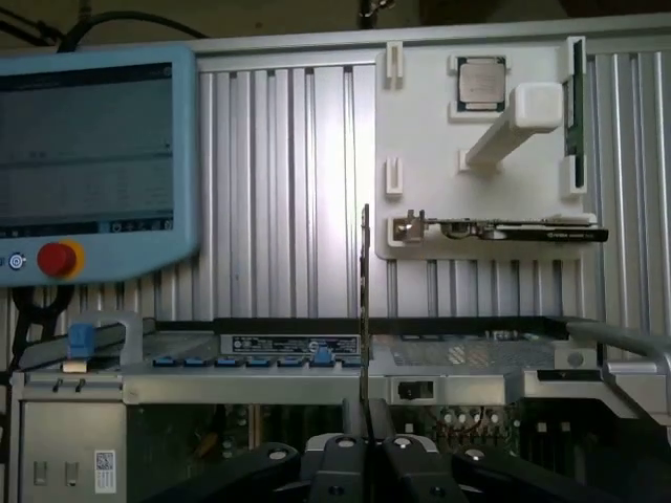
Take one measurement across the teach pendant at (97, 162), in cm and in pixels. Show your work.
Real size ≈ 22.6 cm
Opposite edges: (95, 51), (100, 281)
Apparent size = √((100 − 95)² + (281 − 51)²) = 230 px
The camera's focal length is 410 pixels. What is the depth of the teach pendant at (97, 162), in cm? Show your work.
Depth = focal length × real size ÷ apparent size = 410 × 22.6 ÷ 230 = 40.3 cm
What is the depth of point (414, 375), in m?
0.24
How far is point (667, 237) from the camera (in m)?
0.39
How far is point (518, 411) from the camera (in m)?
0.38
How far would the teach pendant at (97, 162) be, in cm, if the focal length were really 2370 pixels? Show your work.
Depth = focal length × real size ÷ apparent size = 2370 × 22.6 ÷ 230 = 232.9 cm
